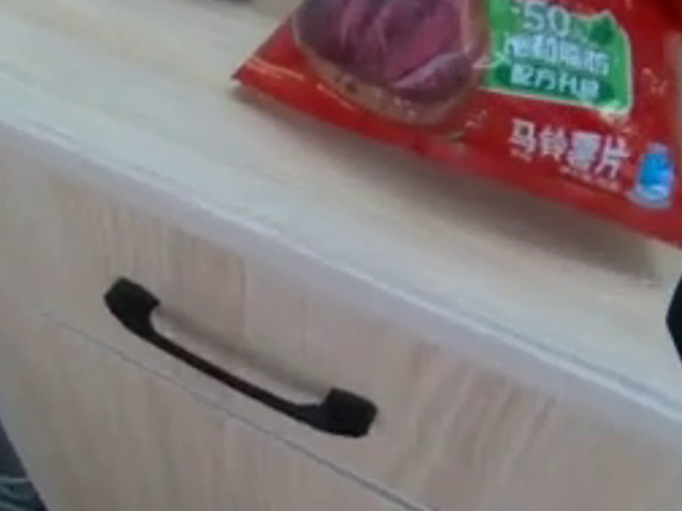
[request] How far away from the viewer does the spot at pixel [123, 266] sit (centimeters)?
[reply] 38.6
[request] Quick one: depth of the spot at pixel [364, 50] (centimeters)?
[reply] 30.5
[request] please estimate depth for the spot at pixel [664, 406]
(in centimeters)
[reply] 27.9
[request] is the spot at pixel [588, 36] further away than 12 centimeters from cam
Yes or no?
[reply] yes
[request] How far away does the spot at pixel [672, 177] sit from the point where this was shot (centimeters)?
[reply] 29.0
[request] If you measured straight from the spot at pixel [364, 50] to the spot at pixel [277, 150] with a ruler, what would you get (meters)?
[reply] 0.055
